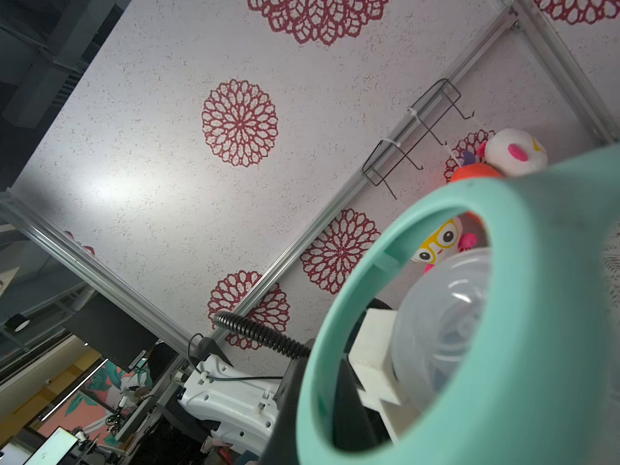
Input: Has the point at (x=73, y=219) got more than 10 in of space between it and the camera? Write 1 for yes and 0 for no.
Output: 1
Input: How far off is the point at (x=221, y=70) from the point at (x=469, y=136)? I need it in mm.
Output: approx. 559 mm
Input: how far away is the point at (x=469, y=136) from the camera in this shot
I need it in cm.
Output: approx. 56.9 cm
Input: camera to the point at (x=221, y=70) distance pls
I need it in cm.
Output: approx. 54.7 cm
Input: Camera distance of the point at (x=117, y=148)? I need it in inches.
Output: approx. 23.2 in
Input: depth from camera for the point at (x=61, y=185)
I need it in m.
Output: approx. 0.609 m
